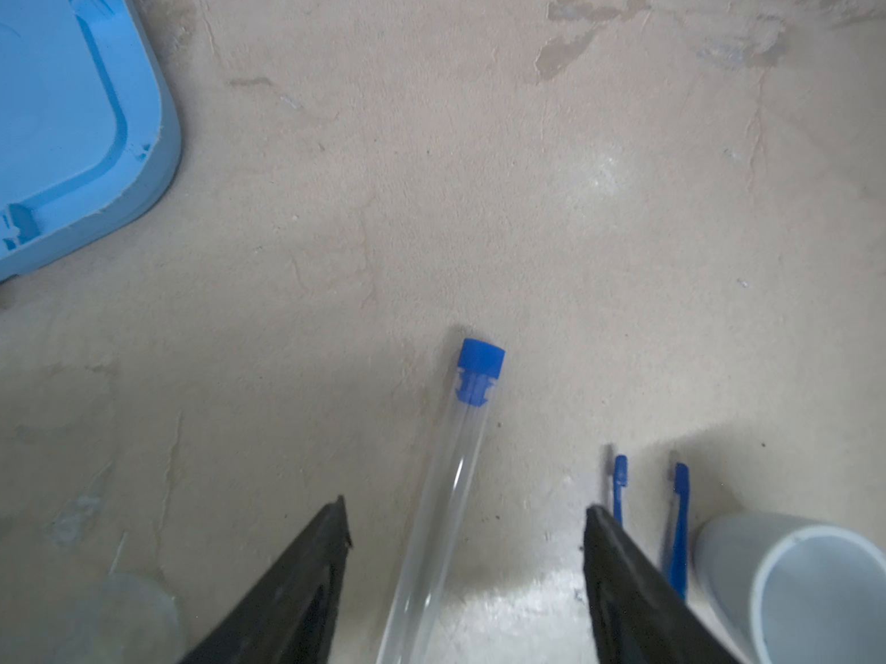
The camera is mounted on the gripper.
Which vertical adjustment, up or down in the camera picture, aims the jaws straight at the white mortar at (815, 596)? Tell me briefly.
Go down.
need to line the fingers up with the white mortar at (815, 596), which way, left or right? Tell me briefly.
That's right.
How far ahead of your fingertips is the blue toothbrush at (678, 531), counting only the way the gripper faces in millimetres? Roughly is fine. Tell me briefly.
Around 24 millimeters forward.
If the gripper moves 20 millimeters in the direction it points, is it still short of the white mortar at (815, 596), or not?
nope
How big is the sideways gap from the hand to the blue toothbrush at (678, 531), and which way in millimetres? Roughly is fine. Tell me briefly.
76 millimeters to the right.
